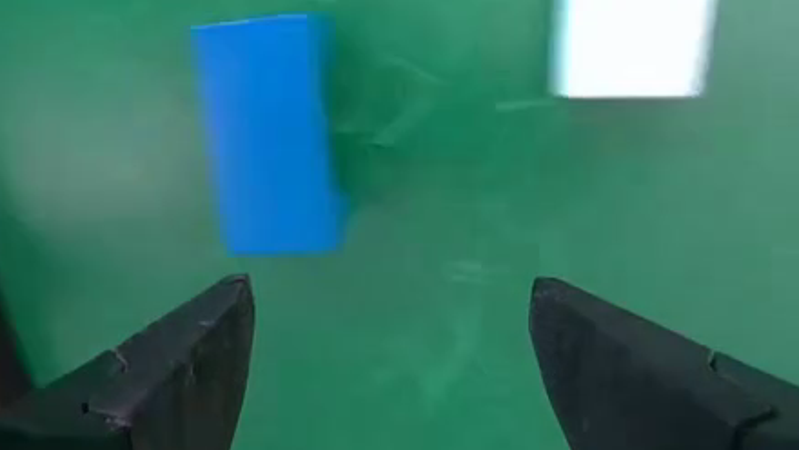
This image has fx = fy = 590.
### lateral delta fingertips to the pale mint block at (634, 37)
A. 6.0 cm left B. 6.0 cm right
B

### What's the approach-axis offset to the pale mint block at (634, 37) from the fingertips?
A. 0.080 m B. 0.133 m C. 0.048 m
C

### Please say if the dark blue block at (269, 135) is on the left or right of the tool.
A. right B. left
B

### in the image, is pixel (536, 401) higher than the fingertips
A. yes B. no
B

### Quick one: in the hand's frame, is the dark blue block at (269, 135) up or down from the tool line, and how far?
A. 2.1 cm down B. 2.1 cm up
B

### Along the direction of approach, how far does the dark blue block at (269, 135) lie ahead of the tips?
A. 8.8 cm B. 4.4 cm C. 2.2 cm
B

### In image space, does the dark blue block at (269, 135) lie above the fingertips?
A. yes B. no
A

